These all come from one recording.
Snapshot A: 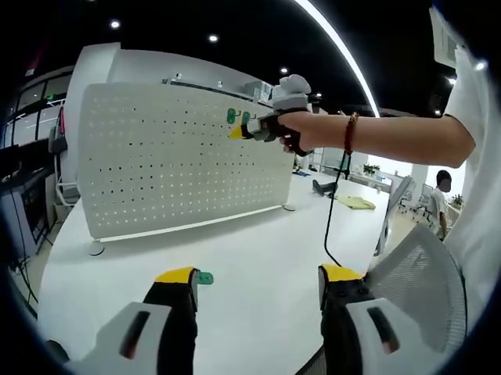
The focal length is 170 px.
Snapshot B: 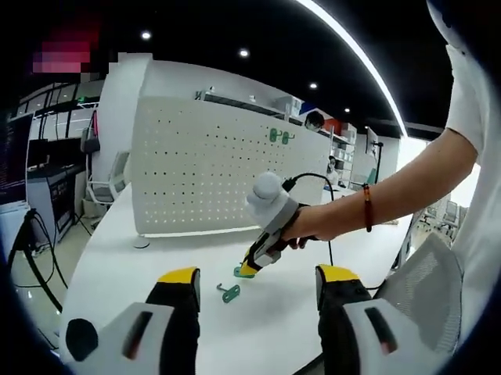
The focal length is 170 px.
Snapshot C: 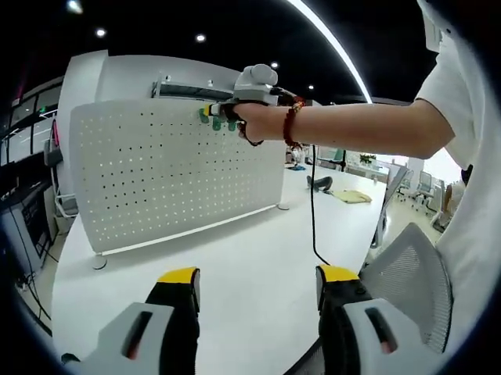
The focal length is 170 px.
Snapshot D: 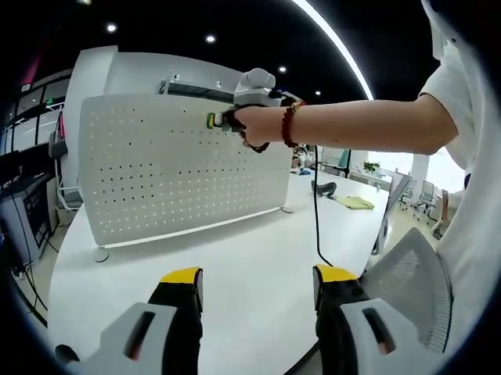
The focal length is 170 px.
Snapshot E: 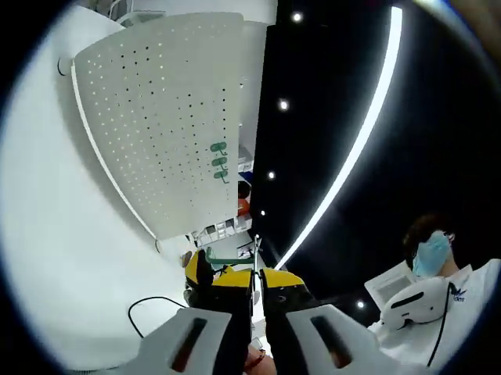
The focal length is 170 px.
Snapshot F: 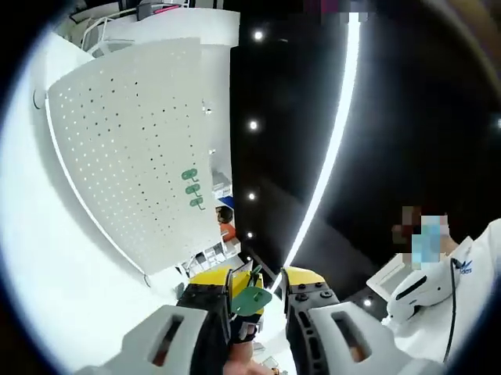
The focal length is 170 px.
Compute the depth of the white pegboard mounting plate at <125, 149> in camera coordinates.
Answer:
10.6 inches
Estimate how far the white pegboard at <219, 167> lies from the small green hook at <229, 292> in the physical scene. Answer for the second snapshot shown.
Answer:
12.4 inches
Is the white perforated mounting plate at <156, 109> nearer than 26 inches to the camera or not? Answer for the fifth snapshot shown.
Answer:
yes
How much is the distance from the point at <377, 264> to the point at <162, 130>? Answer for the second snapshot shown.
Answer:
27.6 inches
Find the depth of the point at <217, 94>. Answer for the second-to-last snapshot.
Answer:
12.5 inches
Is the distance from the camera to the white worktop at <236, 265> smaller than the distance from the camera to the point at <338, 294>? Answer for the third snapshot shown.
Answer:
no
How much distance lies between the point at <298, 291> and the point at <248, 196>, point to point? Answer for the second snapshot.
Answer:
8.8 inches
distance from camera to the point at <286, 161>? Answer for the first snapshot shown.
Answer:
24.9 inches
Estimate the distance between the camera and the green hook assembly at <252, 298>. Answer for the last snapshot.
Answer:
4.2 inches
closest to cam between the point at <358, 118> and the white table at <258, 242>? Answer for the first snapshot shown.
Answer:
the point at <358, 118>
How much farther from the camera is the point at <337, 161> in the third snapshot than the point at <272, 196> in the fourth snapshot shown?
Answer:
52.8 inches
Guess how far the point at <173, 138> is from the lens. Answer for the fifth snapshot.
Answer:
13.6 inches
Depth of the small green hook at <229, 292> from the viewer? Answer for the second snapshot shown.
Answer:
9.5 inches
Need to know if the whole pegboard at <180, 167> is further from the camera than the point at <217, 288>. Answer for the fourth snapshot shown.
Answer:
yes
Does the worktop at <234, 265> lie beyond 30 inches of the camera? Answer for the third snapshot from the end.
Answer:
no
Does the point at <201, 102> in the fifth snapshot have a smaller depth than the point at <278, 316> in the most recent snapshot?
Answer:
yes
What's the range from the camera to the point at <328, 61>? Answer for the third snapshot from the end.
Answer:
90.6 inches
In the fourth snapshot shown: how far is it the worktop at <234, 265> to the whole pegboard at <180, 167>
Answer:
10.7 inches
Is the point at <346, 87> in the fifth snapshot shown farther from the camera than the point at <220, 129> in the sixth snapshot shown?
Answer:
no
